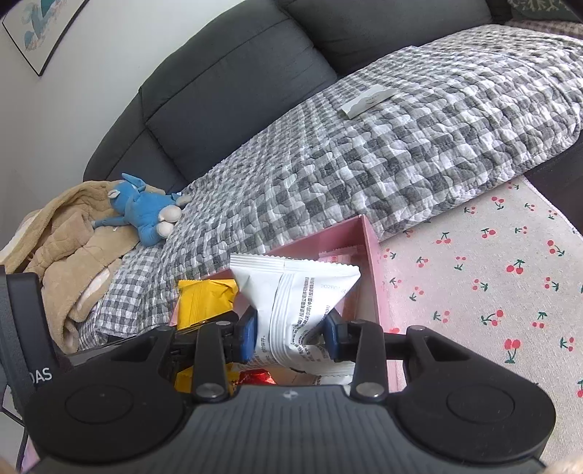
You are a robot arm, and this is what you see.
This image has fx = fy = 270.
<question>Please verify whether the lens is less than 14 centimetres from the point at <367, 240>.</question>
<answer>No.</answer>
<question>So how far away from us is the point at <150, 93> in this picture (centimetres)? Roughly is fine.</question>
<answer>Somewhere near 74 centimetres.</answer>
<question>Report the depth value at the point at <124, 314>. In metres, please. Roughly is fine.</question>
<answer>Maybe 0.50 metres.</answer>
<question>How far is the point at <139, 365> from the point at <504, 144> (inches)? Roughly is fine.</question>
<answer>Close to 13 inches.</answer>
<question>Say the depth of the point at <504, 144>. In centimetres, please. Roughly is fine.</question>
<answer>Its depth is about 19 centimetres.</answer>
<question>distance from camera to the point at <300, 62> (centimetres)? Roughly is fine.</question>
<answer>61 centimetres, roughly.</answer>
